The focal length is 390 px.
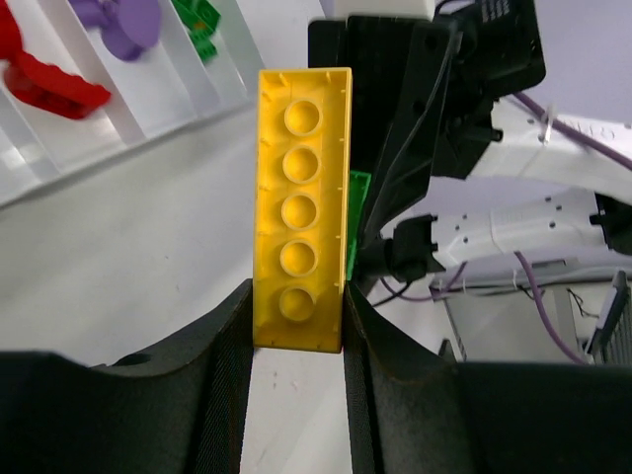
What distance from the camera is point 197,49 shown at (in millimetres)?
407

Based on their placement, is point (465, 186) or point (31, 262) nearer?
point (31, 262)

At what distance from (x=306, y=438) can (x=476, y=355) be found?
2.615 ft

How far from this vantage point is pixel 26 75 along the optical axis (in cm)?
25.8

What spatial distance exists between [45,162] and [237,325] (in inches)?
10.03

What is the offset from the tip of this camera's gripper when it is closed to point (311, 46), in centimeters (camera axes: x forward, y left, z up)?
(7.1, -0.4, 12.8)

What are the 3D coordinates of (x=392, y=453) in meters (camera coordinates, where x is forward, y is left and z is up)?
(0.062, -0.013, -0.035)

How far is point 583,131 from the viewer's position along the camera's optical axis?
0.34m

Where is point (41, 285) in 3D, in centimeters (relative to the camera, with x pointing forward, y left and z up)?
(27.5, 19.6, -3.3)

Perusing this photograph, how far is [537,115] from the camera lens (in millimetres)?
344

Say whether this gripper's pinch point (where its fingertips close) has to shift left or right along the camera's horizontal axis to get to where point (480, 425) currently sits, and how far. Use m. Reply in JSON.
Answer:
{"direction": "right", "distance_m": 0.020}

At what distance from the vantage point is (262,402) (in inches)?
16.80

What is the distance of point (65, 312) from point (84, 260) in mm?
42

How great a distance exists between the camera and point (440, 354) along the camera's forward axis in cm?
91.9

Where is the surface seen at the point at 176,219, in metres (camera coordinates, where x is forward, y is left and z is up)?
(0.377, 0.135, 0.019)

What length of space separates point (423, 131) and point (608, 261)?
2.375 ft

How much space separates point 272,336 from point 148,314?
0.25 m

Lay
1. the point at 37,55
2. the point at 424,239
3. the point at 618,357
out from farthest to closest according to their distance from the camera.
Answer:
the point at 618,357 → the point at 424,239 → the point at 37,55

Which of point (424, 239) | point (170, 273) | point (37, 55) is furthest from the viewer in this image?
point (424, 239)

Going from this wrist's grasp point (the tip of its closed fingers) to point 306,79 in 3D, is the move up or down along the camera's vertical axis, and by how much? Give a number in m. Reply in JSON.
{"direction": "up", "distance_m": 0.070}

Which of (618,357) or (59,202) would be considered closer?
(59,202)

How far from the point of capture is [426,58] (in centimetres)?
19.9

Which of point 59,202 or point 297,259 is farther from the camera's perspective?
point 59,202

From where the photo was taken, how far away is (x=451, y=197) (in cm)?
82.4

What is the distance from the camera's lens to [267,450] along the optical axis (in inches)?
16.84

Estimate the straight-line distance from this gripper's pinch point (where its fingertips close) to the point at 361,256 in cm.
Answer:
47.1

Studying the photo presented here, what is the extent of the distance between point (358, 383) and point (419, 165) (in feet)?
0.56
